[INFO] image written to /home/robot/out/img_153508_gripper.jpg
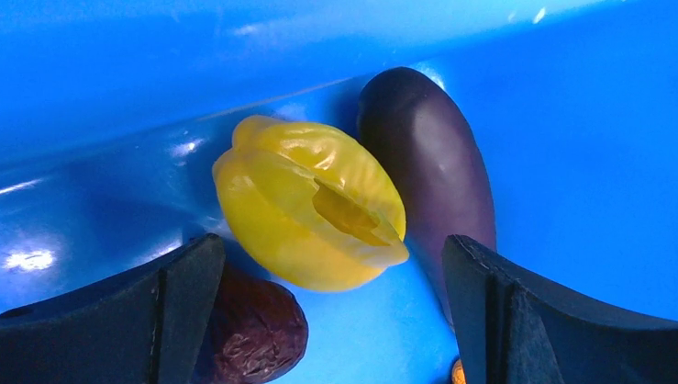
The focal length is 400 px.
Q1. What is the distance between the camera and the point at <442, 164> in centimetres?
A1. approx. 16.2 centimetres

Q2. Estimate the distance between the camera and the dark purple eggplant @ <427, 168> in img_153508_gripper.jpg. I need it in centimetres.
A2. approx. 16.1 centimetres

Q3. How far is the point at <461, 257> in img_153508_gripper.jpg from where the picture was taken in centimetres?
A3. approx. 12.1 centimetres

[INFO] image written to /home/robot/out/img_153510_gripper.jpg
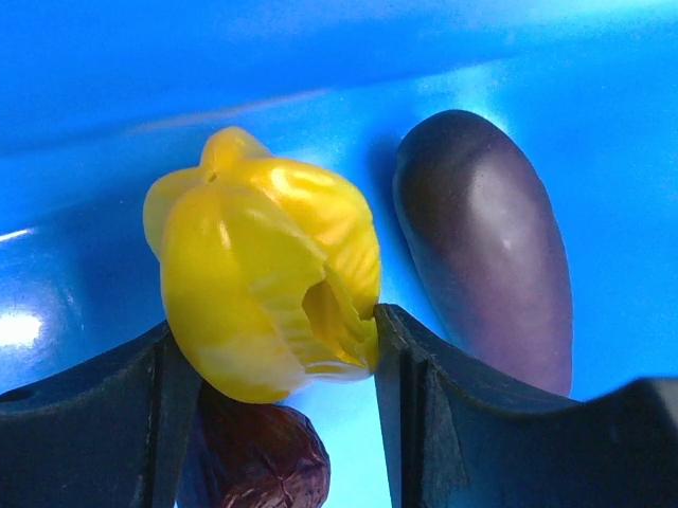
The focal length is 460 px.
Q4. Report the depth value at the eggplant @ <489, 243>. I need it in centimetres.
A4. approx. 14.1 centimetres

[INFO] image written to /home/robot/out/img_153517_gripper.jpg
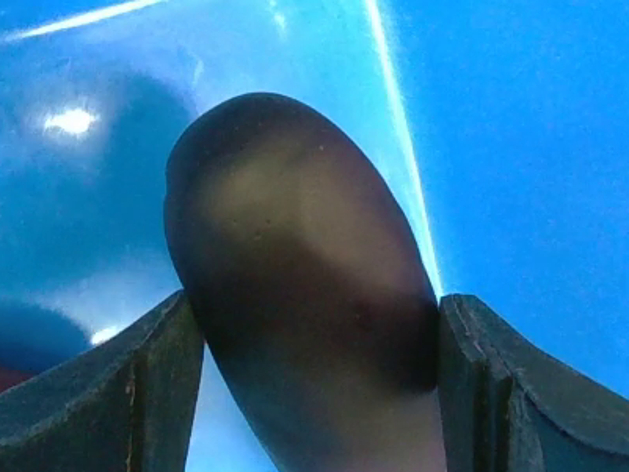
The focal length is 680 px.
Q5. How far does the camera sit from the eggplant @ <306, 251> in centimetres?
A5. approx. 12.4 centimetres

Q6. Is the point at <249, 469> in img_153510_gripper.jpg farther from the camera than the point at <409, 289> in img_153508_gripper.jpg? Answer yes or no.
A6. no

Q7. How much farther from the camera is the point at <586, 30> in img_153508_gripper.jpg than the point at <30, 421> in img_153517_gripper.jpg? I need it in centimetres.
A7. 7.4 centimetres

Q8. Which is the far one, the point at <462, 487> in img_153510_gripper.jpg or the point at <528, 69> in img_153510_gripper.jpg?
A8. the point at <528, 69> in img_153510_gripper.jpg

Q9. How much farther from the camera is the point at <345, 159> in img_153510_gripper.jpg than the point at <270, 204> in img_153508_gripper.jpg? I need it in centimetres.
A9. 3.3 centimetres

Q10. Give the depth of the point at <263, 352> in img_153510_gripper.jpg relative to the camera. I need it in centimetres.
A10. approx. 10.8 centimetres

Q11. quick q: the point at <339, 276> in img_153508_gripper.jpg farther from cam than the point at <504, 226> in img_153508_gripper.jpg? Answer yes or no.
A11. no

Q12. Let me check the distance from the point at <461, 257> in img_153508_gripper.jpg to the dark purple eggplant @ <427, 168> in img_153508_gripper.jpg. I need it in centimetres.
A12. approx. 4.9 centimetres

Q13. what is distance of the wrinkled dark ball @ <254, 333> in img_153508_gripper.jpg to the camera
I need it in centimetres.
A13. approx. 14.7 centimetres

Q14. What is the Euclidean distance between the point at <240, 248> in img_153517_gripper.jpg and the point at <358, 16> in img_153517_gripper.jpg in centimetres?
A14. approx. 10.4 centimetres

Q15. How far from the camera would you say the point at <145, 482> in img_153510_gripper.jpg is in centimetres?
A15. approx. 8.9 centimetres

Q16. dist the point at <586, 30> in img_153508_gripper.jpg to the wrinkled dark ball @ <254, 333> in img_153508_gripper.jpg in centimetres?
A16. approx. 17.4 centimetres

